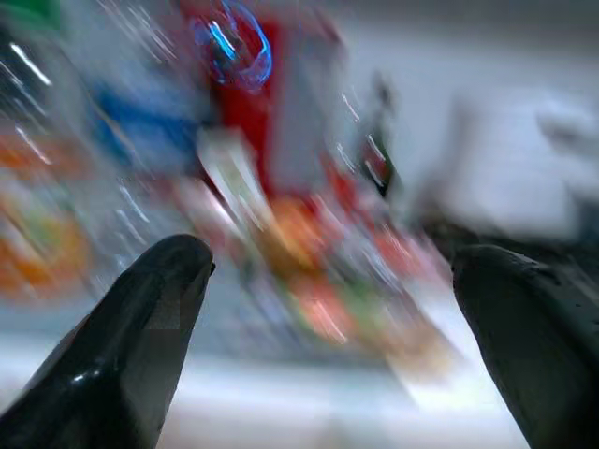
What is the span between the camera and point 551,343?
0.212ft

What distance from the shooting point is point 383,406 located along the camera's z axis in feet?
0.626

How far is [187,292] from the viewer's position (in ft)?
0.276

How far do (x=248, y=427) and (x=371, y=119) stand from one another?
52.5cm

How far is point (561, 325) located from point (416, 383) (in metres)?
0.166

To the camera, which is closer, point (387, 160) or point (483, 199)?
point (483, 199)

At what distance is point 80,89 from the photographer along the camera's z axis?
0.737 ft

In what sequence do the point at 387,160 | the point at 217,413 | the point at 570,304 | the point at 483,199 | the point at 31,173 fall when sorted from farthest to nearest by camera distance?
the point at 387,160, the point at 483,199, the point at 31,173, the point at 217,413, the point at 570,304

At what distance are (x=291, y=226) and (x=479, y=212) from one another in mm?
362

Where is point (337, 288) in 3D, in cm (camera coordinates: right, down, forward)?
(2.4, 4.1, 23.3)

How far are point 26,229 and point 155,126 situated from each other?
0.096 metres

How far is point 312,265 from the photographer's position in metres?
0.217

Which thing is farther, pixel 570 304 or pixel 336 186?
pixel 336 186

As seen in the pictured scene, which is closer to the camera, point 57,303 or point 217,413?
point 217,413

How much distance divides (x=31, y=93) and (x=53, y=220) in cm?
7.4

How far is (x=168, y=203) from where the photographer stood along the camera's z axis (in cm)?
24.0

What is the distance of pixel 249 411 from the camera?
17.8cm

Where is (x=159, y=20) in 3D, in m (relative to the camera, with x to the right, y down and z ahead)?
(-0.082, -0.120, 0.224)

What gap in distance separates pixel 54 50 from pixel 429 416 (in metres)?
0.287

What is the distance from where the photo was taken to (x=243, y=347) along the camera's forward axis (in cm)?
20.6

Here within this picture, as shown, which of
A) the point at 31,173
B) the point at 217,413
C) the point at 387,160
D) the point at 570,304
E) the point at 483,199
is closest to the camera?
the point at 570,304

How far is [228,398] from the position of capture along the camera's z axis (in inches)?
7.15

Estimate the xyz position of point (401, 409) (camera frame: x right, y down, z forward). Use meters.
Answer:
(0.052, 0.095, 0.192)
